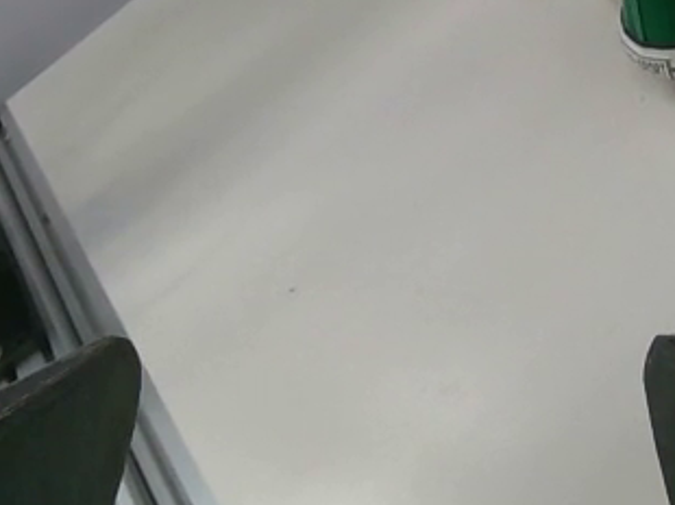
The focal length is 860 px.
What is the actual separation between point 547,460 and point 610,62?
26.1cm

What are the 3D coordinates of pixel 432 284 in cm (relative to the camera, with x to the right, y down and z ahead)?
(5.5, 1.8, 48.9)

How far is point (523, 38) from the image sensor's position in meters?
0.572

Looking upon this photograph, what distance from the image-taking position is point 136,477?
51.5 cm

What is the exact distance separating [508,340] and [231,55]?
0.394m

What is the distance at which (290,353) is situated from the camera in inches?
20.06

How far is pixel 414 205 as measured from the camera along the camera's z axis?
1.740 feet

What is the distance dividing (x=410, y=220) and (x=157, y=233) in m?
0.206

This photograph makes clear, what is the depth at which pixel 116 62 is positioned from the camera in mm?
812

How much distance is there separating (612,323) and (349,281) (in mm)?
165

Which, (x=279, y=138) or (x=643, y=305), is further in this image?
(x=279, y=138)

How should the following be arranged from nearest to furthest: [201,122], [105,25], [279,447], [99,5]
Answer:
1. [279,447]
2. [201,122]
3. [105,25]
4. [99,5]

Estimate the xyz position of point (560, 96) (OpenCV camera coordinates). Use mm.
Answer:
(140, -98, 524)

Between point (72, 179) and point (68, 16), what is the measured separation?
0.880ft

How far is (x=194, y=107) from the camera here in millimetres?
705

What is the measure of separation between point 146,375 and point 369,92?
247 mm

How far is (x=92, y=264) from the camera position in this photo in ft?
2.130

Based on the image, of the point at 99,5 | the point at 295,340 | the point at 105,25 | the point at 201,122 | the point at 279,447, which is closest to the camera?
the point at 279,447

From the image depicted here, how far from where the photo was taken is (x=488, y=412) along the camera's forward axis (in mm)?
427

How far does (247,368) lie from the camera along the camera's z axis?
0.520 metres

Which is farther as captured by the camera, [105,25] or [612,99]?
[105,25]

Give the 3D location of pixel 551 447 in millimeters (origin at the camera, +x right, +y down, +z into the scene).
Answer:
(102, 93, 400)

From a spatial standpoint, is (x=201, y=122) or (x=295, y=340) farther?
(x=201, y=122)
